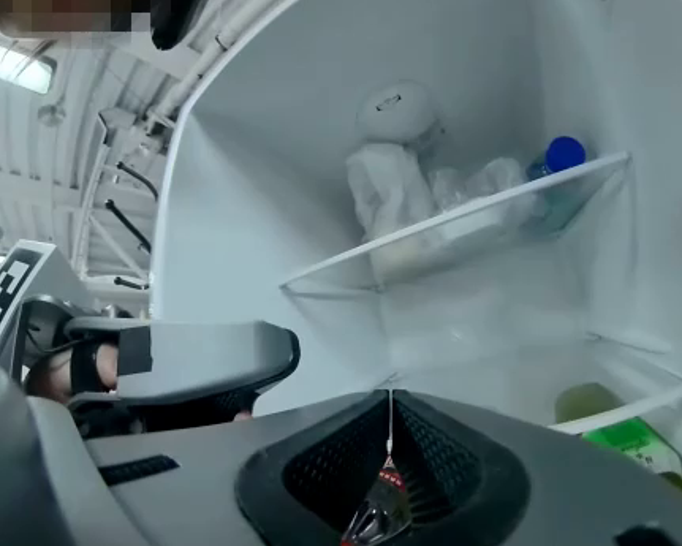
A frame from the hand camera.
How far is the surface at <409, 415> from me, looking through this camera? Roughly is fine. Tell me briefly. Its depth is about 3 in.
What is the direct line distance between the surface at <439, 312> and the surface at <345, 95>? Roughly is fine. Tell me briefly. Looks like 16 in.
Is the surface at <435, 176> out past 20 in from the camera? Return a boolean. False
depth from camera for the surface at <394, 68>
Roughly is fine. Tell me briefly. Depth: 9 in.
The surface at <345, 95> — depth? Roughly is fine. Tell me briefly. Close to 10 in.
